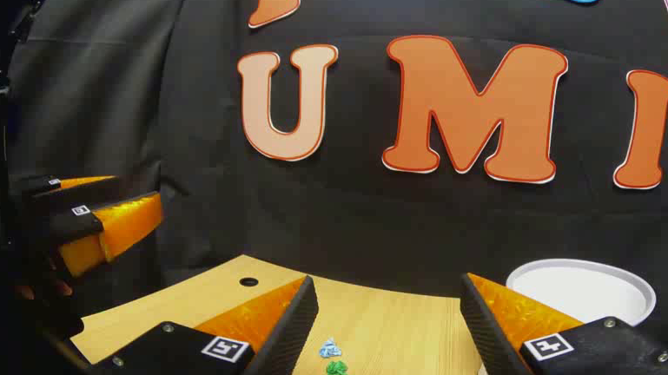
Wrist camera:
how far away is pixel 356,141 from the pale wooden desktop @ 400,345
Roughly is fine. -> 19 inches
How far into the scene is the pale wooden desktop @ 400,345, counting from the camera? Roughly is fine. -> 17 inches
How far is pixel 301,135 from me, looking through this camera? Roughly is fine. -> 24 inches
In three-dimensional space, how far apart are pixel 575,42 and pixel 360,122? Roughly is fine. -> 19 inches
I want to know how far pixel 356,141 is from the camera. Roughly is fine. -> 22 inches
Is it pixel 394,253 or pixel 322,338 that's farther from the camera? -> pixel 394,253
Depth reading at pixel 362,113? Roughly is fine. -> 21 inches
Compute the depth of pixel 575,42 in camera coordinates. Roughly is fine. -> 11 inches
